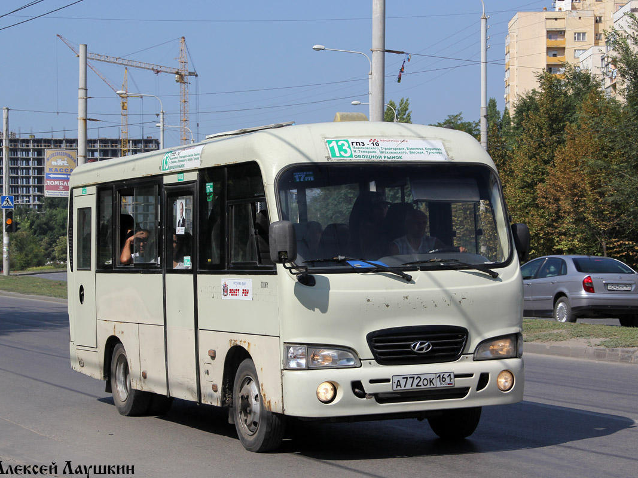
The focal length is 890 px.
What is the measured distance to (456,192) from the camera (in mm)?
7376

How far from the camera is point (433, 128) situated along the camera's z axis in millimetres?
7613

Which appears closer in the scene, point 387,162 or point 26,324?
point 387,162

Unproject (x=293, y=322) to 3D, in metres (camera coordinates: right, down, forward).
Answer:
(-0.18, 0.62, 6.55)

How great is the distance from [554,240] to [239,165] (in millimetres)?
37551

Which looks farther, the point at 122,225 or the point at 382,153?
the point at 122,225

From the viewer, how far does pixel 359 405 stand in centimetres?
648

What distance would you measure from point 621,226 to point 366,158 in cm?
3480

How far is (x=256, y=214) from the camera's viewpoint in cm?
717

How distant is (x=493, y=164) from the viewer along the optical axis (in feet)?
25.0

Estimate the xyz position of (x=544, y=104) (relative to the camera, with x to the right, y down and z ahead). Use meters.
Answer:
(11.90, -7.12, 46.88)

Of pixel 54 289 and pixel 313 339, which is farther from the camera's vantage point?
pixel 54 289

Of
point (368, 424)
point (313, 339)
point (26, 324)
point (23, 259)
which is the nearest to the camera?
point (313, 339)

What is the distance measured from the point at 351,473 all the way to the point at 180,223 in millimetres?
3211

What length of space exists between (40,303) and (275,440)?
2576cm

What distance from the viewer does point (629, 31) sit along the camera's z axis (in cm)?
6813

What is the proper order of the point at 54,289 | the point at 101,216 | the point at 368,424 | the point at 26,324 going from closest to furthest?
the point at 368,424 < the point at 101,216 < the point at 26,324 < the point at 54,289

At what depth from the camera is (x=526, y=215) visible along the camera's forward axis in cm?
4505

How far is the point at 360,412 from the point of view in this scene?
21.3 ft

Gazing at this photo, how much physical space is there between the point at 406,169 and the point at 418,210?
36cm

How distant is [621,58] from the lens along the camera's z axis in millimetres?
36278

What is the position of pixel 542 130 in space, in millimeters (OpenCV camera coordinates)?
(11762, -5724, 46819)

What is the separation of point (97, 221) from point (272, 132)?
12.5ft
